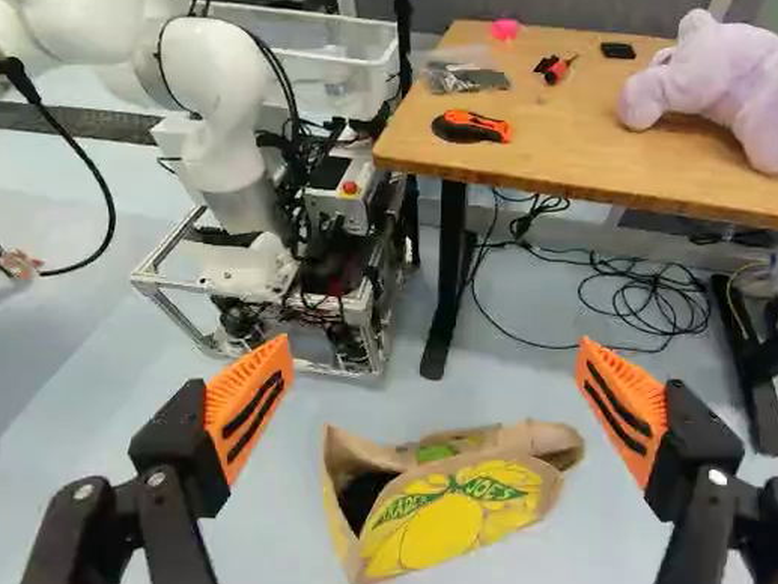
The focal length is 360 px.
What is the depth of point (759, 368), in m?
0.951
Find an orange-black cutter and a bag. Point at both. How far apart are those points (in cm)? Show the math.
Orange-black cutter: pixel (473, 127), depth ≈ 51.9 cm
Bag: pixel (441, 509), depth ≈ 68.0 cm
Gap across the image ≈ 66.3 cm
Depth gap = 68.0 - 51.9 = 16.1 cm
Distance = √(gap across the image² + depth gap²) = √(66.3² + 16.1²) = 68.2 cm
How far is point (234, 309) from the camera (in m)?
0.912
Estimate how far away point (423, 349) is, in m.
1.081
